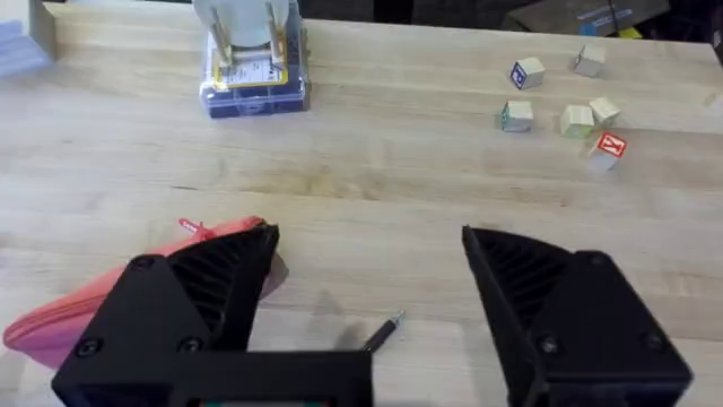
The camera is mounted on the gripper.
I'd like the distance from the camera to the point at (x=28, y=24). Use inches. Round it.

Somewhere near 22 inches.

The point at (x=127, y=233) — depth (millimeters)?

I'd estimate 473 millimeters.

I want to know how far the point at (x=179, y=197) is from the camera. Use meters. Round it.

About 0.50 meters.

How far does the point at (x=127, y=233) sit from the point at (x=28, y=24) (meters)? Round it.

Looks like 0.35 meters.

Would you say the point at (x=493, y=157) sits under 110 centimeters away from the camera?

yes

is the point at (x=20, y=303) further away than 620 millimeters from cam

no

